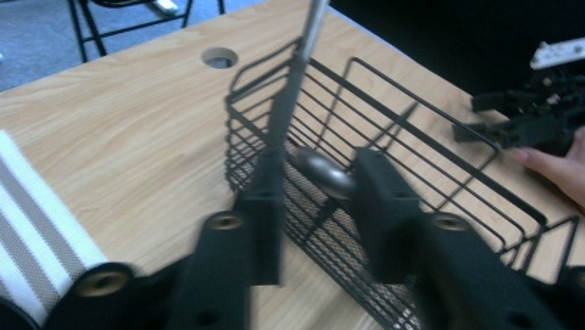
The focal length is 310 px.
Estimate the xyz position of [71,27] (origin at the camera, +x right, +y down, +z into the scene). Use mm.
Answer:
(-985, -611, 1368)

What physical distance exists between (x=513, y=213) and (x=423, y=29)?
1.07 m

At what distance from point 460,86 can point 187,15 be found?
3.738 ft

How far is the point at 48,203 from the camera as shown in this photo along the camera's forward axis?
0.27 m

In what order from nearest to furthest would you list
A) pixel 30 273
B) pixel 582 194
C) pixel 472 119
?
pixel 30 273
pixel 582 194
pixel 472 119

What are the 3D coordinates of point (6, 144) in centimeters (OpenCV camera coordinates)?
(-27.7, -2.0, 29.8)

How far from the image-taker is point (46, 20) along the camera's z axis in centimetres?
137.3

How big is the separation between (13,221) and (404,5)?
135.4 cm

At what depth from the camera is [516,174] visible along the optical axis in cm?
39.0

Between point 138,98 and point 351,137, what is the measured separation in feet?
0.84

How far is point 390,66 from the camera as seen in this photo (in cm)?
48.7

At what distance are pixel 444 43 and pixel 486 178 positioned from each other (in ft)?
3.86

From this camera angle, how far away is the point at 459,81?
3.955 ft

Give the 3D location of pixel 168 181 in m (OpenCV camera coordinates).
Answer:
(-0.121, 0.016, 0.303)

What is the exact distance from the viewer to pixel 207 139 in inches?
13.45

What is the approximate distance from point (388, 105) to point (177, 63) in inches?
11.44

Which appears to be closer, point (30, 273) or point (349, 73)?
point (30, 273)

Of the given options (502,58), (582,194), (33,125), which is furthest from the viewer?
(502,58)

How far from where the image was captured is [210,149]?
334 millimetres

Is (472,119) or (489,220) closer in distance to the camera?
(489,220)

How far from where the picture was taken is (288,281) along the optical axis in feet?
0.87

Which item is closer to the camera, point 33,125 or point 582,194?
point 33,125

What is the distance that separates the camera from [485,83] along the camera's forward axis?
3.751ft
